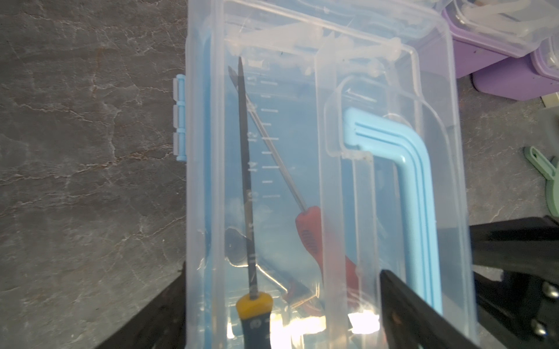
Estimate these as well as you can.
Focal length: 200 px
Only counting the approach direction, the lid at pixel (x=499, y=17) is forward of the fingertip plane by 174 mm.
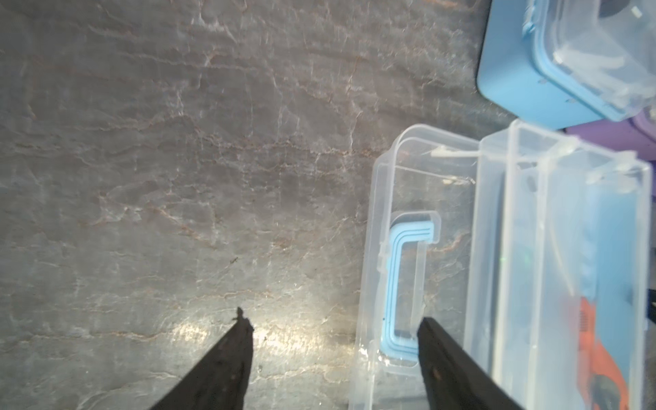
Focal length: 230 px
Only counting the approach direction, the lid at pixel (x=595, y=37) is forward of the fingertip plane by 170 mm.
